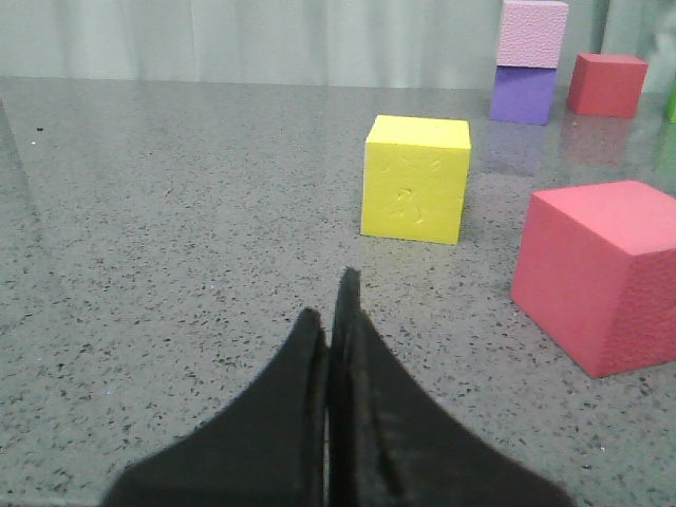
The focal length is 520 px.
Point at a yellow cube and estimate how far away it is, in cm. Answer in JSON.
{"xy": [416, 157], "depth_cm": 29.7}
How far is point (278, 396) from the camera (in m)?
0.080
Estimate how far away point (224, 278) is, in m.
0.278
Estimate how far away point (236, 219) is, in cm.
34.5
